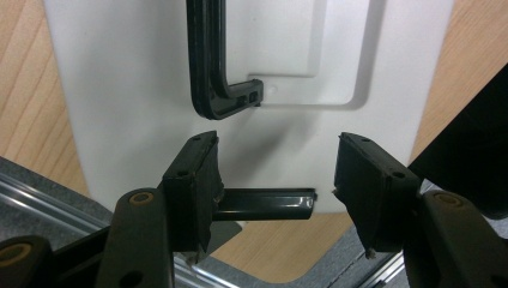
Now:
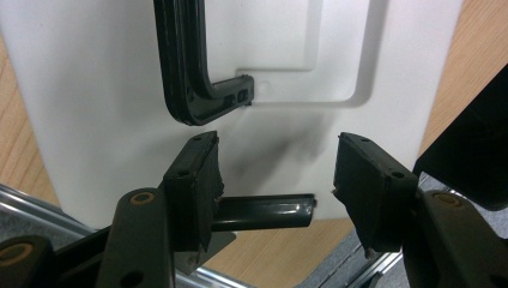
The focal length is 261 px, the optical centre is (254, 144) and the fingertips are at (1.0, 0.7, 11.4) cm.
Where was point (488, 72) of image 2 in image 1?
[478, 82]
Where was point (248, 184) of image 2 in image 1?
[253, 177]
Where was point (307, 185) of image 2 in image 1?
[308, 180]
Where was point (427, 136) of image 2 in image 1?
[421, 139]
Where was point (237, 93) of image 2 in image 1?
[249, 95]
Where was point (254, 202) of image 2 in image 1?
[258, 194]
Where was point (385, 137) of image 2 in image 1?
[381, 138]
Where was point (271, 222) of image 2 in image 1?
[273, 214]
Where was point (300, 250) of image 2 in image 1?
[302, 243]
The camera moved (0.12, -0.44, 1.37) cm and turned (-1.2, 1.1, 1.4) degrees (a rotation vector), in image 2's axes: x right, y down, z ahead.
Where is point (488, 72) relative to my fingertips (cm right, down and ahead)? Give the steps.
In image 1: (478, 82)
Lens distortion: small
Corrected for the turn = (478, 82) rotated by (1.2, -1.1, -1.4) degrees = (469, 72)
Shift in x = 469 - 488 = -19 px
Pixels from centre = 469 - 254 = 215 px
Depth = (focal length * move right - pixels from centre * move ahead) / shift = (261 * 0.12 - 215 * 1.37) / (-19) = (31.32 - 294.55) / (-19) = -263.23 / (-19) = 13.9 cm
Right of the camera ~ 12.6 cm
Down from the camera ~ -3.9 cm
From the fingertips = (right, down, depth) - fingertips = (12.6, -3.9, 13.9) - (1.0, 0.7, 11.4) = (11.6, -4.6, 2.5) cm
Between the fingers? no
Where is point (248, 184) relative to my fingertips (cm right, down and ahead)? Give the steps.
In image 1: (253, 177)
Lens distortion: small
Corrected for the turn = (253, 177) rotated by (1.2, -1.1, -1.4) degrees = (249, 172)
Shift in y = 172 - 184 = -12 px
Pixels from centre = 172 - 144 = 28 px
Depth = (focal length * move down - pixels from centre * move ahead) / shift = (261 * (-0.44) - 28 * 1.37) / (-12) = (-114.84 - 38.36) / (-12) = -153.2 / (-12) = 12.8 cm
Right of the camera = (x - centre x) * depth / focal length = (248 - 254) * 12.8 / 261 = -0.3 cm
Down from the camera = (y - centre y) * depth / focal length = (184 - 144) * 12.8 / 261 = 2.0 cm
From the fingertips = (right, down, depth) - fingertips = (-0.3, 2.0, 12.8) - (1.0, 0.7, 11.4) = (-1.3, 1.3, 1.4) cm
Between the fingers? maybe
